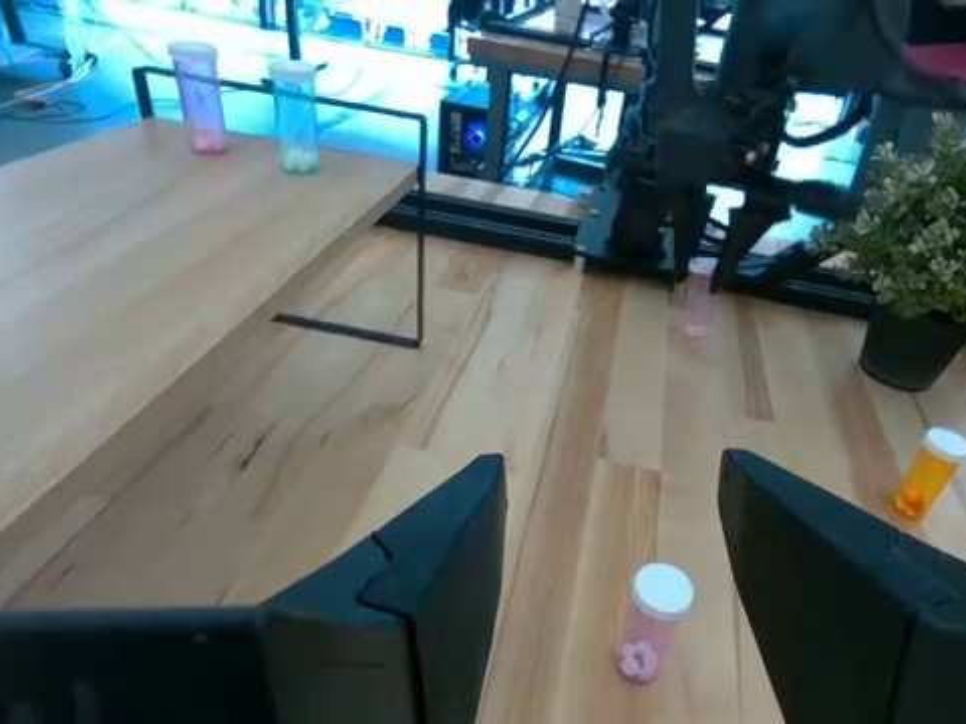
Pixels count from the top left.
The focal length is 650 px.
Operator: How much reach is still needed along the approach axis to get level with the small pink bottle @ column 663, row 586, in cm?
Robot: 14.2cm.
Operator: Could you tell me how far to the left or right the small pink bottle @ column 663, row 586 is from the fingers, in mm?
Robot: 39mm to the right.
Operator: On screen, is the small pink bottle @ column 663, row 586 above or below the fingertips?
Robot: Below.
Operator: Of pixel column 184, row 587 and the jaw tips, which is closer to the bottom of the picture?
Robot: Pixel column 184, row 587.
